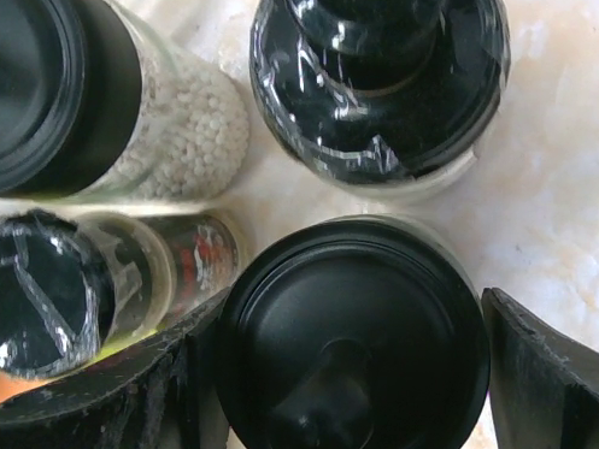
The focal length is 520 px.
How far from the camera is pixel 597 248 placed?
198mm

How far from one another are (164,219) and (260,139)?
0.215 feet

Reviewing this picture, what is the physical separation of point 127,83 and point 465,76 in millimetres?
86

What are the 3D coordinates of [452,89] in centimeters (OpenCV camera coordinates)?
(3.0, -2.7, 9.9)

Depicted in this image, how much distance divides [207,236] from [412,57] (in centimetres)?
12.9

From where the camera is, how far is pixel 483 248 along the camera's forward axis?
0.685 feet

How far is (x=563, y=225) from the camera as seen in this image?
0.659 ft

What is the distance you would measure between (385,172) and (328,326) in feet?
0.11

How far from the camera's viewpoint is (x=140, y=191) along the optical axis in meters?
0.17

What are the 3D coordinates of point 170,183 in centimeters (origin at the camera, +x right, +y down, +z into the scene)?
(-4.4, -1.4, 19.1)

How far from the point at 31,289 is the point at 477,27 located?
0.12 meters

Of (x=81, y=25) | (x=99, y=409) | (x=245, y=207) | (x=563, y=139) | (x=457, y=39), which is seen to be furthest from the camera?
(x=245, y=207)

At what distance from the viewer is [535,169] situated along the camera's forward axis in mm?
203

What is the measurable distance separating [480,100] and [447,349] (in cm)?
5.2

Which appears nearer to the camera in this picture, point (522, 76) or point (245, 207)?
point (522, 76)

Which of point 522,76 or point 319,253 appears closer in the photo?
point 319,253

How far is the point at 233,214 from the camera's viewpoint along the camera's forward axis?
235 millimetres

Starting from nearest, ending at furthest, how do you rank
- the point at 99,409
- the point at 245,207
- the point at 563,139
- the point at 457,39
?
the point at 99,409
the point at 457,39
the point at 563,139
the point at 245,207

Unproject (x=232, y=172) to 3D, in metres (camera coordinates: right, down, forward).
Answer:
(-0.028, -0.022, 0.227)

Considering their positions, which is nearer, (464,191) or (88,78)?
(88,78)

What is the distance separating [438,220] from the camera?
8.39 inches

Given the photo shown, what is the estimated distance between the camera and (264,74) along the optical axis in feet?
0.38

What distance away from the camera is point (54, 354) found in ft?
0.43
